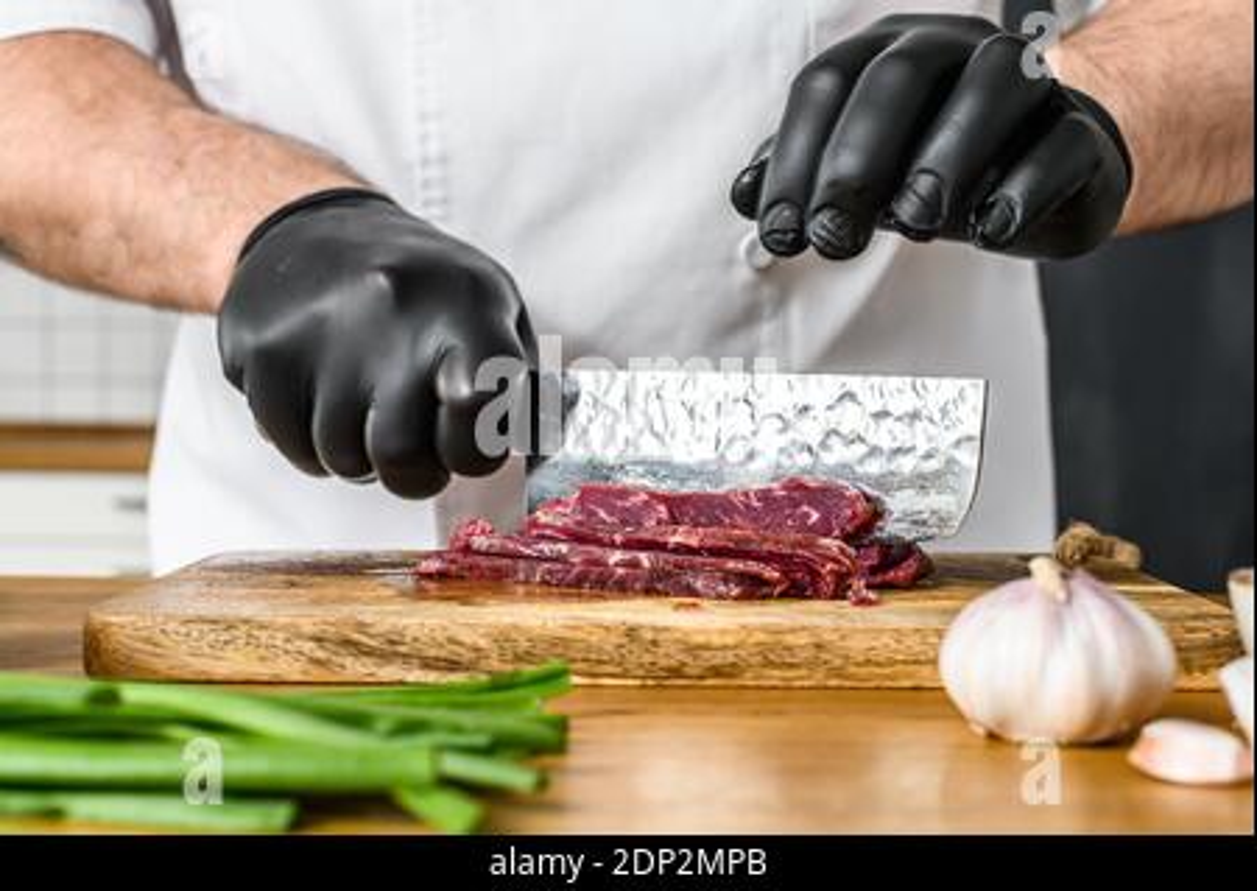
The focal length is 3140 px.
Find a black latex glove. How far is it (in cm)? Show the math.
Pixel: (937, 149)
Edges: (763, 146), (1127, 152)
Apparent size = sqrt((1127 - 763)**2 + (152 - 146)**2) = 364 px
True size ~ 13.6 cm
Distance from the camera = focal length * true size / apparent size = 3140 * 13.6 / 364 = 117.3 cm
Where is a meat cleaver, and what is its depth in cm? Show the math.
Pixel: (763, 437)
Edges: (540, 425), (981, 448)
Apparent size = sqrt((981 - 540)**2 + (448 - 425)**2) = 442 px
True size ~ 17.2 cm
Distance from the camera = focal length * true size / apparent size = 3140 * 17.2 / 442 = 122.2 cm
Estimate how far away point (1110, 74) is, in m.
1.37
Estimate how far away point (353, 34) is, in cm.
134.1
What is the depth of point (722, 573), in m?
1.16
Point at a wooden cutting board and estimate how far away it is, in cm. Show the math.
Pixel: (546, 621)
Edges: (93, 621), (1233, 629)
Apparent size = sqrt((1233 - 93)**2 + (629 - 621)**2) = 1140 px
True size ~ 39.8 cm
Distance from the camera = focal length * true size / apparent size = 3140 * 39.8 / 1140 = 109.6 cm
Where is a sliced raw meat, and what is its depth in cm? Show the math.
Pixel: (607, 576)
Edges: (420, 562), (783, 587)
Apparent size = sqrt((783 - 420)**2 + (587 - 562)**2) = 364 px
True size ~ 13.5 cm
Distance from the camera = focal length * true size / apparent size = 3140 * 13.5 / 364 = 116.5 cm
